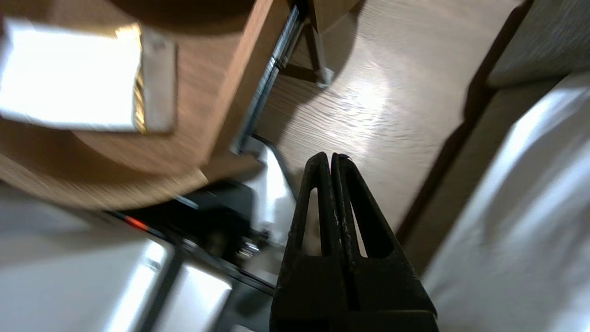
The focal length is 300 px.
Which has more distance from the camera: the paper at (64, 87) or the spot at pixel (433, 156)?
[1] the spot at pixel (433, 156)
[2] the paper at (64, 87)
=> [1]
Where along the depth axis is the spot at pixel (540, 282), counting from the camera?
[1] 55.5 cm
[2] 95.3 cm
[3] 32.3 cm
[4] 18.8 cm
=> [3]
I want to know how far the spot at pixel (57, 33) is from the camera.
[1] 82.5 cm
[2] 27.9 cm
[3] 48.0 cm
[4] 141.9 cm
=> [2]
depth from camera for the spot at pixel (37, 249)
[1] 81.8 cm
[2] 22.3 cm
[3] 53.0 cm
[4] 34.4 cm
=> [2]
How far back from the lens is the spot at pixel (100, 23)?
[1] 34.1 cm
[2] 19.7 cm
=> [1]
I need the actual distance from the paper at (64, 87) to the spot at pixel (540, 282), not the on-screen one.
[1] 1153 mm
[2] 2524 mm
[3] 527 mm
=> [3]
